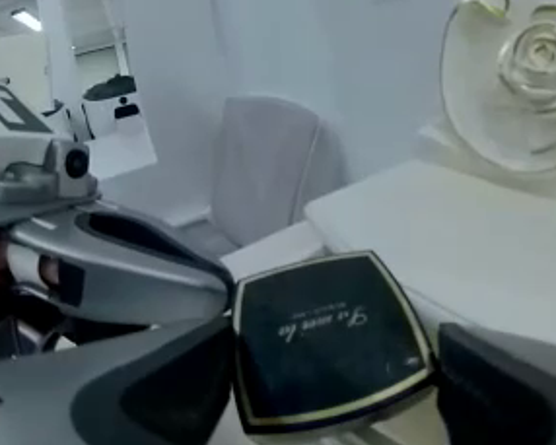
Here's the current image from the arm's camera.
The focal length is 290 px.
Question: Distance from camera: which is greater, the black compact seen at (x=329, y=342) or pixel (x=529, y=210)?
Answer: pixel (x=529, y=210)

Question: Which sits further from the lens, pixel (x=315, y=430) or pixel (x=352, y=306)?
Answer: pixel (x=352, y=306)

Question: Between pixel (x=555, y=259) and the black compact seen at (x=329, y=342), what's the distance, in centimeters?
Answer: 12.6

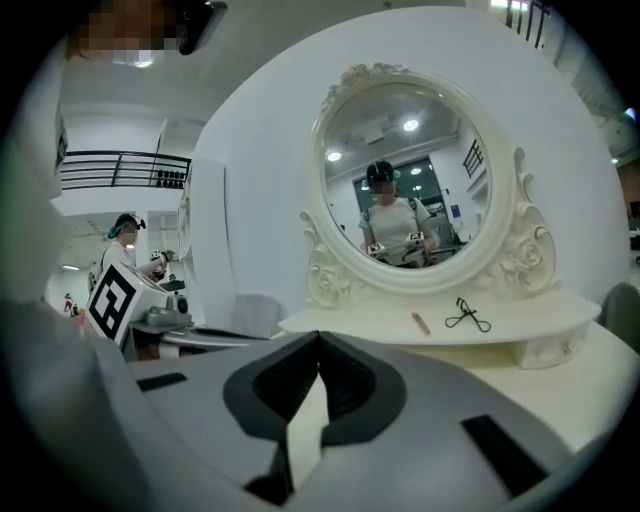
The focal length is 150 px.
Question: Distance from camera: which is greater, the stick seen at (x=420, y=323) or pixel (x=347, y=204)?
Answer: pixel (x=347, y=204)

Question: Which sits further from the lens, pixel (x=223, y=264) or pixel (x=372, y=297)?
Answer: pixel (x=223, y=264)

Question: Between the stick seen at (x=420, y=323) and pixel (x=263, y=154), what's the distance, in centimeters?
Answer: 86.4

